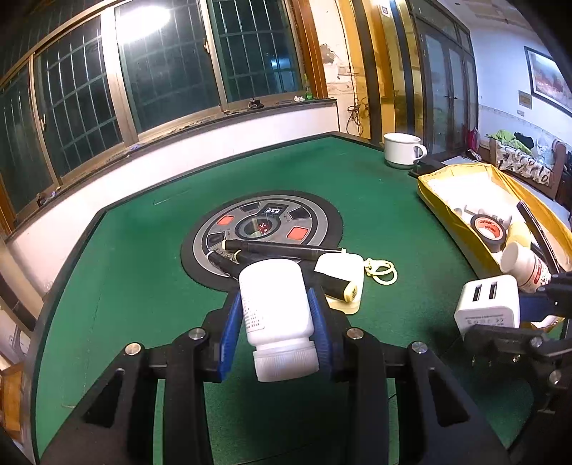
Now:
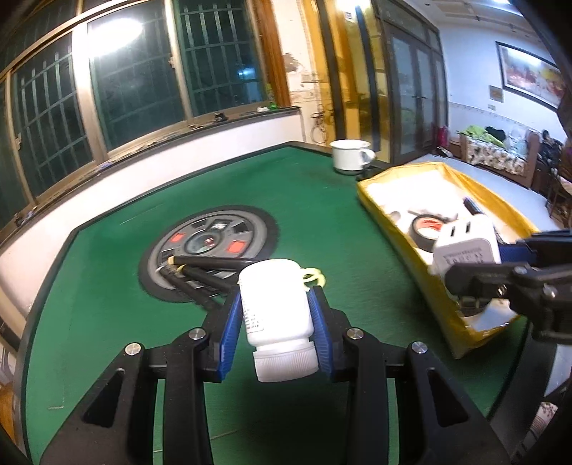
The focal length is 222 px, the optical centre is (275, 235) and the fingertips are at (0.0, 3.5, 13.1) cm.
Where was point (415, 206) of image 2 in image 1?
[471, 205]
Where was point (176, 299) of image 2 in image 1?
[231, 288]
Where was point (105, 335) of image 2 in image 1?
[137, 323]
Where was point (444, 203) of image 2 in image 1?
[499, 205]
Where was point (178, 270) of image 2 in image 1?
[234, 255]
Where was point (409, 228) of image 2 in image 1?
[470, 226]
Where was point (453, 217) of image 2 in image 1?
[507, 219]
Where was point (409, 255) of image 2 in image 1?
[475, 252]
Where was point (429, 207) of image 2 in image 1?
[485, 207]
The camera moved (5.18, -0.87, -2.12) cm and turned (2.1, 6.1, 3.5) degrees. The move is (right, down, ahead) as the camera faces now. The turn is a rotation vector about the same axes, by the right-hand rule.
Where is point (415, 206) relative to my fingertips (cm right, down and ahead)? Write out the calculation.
In image 1: (471, 205)
Lens distortion: too large to triangulate
Depth by eye ≈ 27.2 cm
Right of the camera ≈ 20.3 cm
Down from the camera ≈ -4.1 cm
Offset = (right, down, depth) - fingertips = (20.3, -4.1, 27.2) - (0.0, 3.5, 13.1) = (20.3, -7.6, 14.1) cm
Would the fingertips close on that exact spot? no
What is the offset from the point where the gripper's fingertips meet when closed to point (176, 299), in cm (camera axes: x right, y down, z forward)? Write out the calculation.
In image 1: (231, 288)
Lens distortion: too large to triangulate
Depth by eye ≈ 23.3 cm
Right of the camera ≈ -11.6 cm
Down from the camera ≈ 7.6 cm
Offset = (right, down, depth) - fingertips = (-11.6, 7.6, 23.3) - (0.0, 3.5, 13.1) = (-11.6, 4.1, 10.2) cm
Would the fingertips close on that exact spot? no
